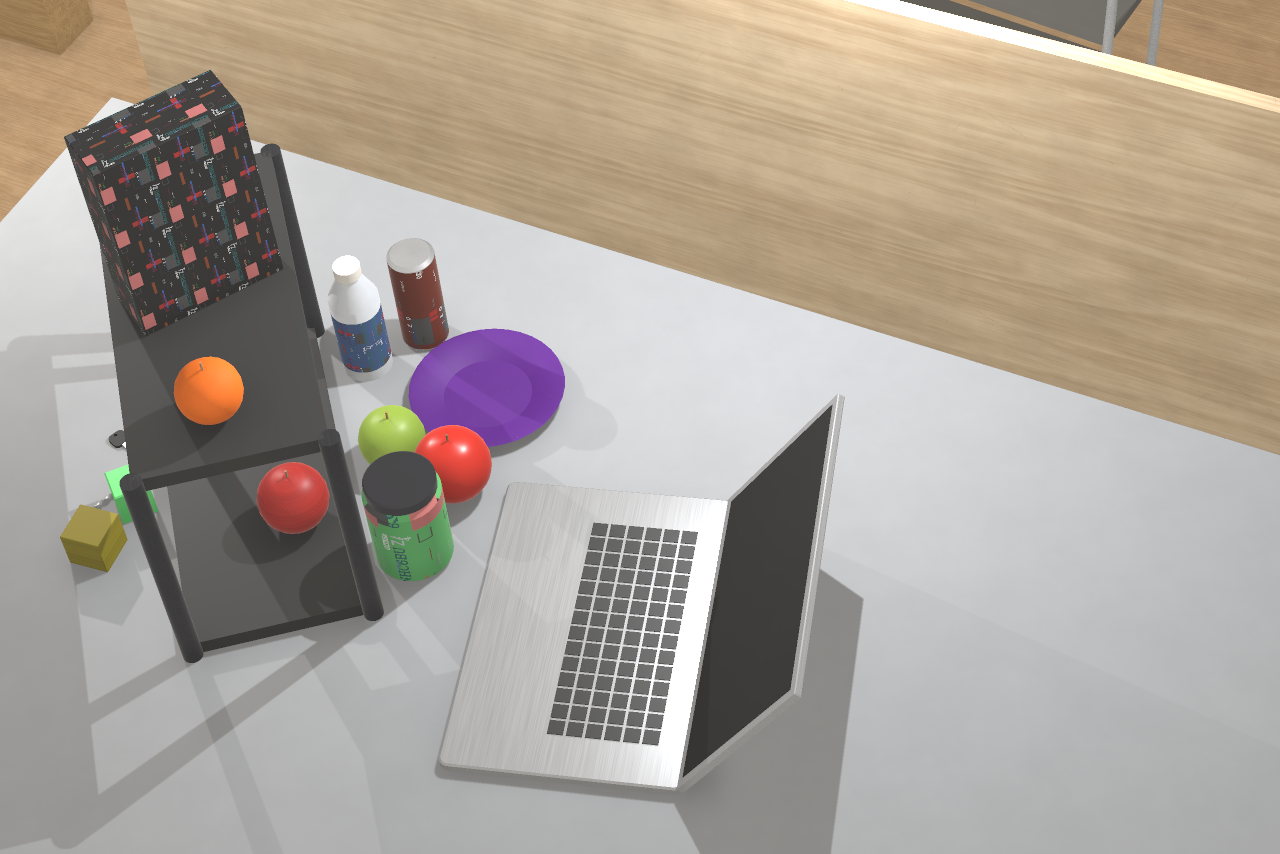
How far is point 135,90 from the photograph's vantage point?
4.39m

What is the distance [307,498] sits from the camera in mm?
2489

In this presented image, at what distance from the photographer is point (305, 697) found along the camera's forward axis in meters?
2.42

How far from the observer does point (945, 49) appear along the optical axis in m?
2.45

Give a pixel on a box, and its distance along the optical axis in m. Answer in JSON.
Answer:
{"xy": [176, 201], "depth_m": 2.277}

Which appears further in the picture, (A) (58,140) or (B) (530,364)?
(A) (58,140)

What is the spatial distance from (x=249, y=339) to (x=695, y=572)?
513 millimetres

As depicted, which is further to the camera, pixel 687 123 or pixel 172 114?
pixel 687 123

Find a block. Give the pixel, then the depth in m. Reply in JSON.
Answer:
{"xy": [93, 538], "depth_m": 2.512}

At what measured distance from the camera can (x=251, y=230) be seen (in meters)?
2.35

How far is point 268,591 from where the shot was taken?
97.92 inches

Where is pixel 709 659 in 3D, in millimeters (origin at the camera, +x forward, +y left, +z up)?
(2377, -69, -230)

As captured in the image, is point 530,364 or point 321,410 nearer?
point 321,410

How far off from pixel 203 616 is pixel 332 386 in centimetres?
34.0

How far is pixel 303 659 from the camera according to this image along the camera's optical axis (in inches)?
96.48

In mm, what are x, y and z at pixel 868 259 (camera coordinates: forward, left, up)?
(2735, -260, 191)

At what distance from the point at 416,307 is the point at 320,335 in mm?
146

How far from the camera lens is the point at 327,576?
98.22 inches

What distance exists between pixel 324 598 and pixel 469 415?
28.7cm
